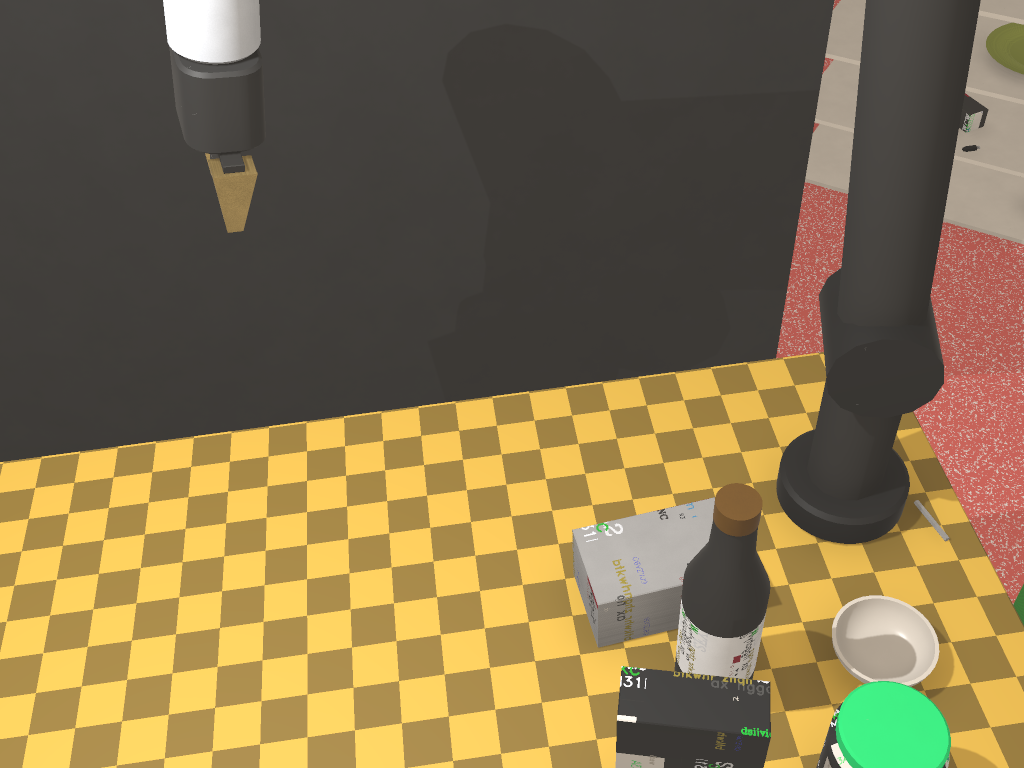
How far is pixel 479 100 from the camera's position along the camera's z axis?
46.39 inches

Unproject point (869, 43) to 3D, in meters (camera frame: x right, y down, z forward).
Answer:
(0.215, -0.204, 0.669)

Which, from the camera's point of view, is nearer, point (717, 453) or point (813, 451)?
point (813, 451)

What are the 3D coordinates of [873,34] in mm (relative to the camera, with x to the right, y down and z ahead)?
(214, -207, 661)

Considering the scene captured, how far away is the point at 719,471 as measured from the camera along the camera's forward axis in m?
1.023

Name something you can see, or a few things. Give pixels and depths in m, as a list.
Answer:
- box (638, 569): 0.878 m
- bottle (725, 592): 0.749 m

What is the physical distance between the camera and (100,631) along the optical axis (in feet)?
3.091

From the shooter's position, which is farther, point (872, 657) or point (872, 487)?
point (872, 487)

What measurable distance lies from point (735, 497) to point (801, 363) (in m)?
0.433

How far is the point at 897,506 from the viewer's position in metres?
0.944

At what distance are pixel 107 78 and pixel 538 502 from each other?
23.58 inches

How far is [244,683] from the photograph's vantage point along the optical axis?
901 mm

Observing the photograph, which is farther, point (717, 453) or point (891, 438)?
point (717, 453)

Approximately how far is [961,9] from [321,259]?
82.6 centimetres

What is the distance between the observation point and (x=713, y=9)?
1.138 m

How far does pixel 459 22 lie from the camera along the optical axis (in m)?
1.112

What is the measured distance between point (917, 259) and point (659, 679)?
0.332m

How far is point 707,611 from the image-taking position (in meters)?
0.762
